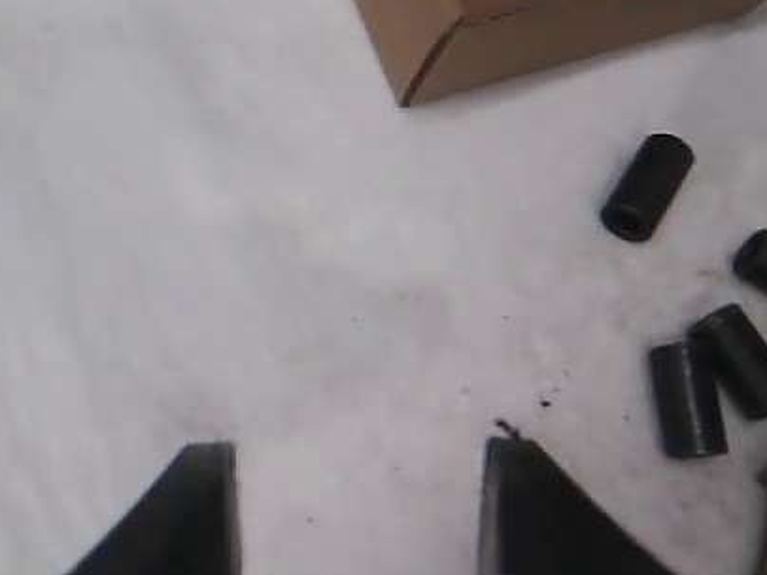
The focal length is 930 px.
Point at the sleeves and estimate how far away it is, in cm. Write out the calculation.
Location: (647, 184)
Endpoints: (618, 235), (678, 138)
Size in the image = sqrt((678 - 618)**2 + (235 - 138)**2) = 114 px
Physical size ~ 3.8 cm
Distance from the camera = focal length * physical size / size in the image = 930 * 3.8 / 114 = 31.0 cm
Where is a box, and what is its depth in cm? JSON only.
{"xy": [435, 42], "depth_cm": 27.0}
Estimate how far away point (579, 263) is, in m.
0.302
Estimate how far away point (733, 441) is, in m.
0.295
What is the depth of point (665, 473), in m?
0.286
